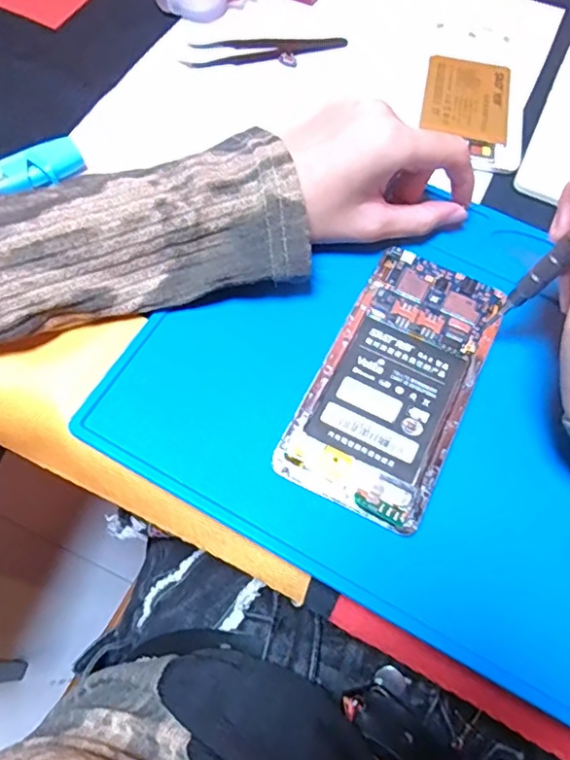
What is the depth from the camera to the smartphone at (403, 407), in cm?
27.9
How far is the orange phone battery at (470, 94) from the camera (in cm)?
37.4
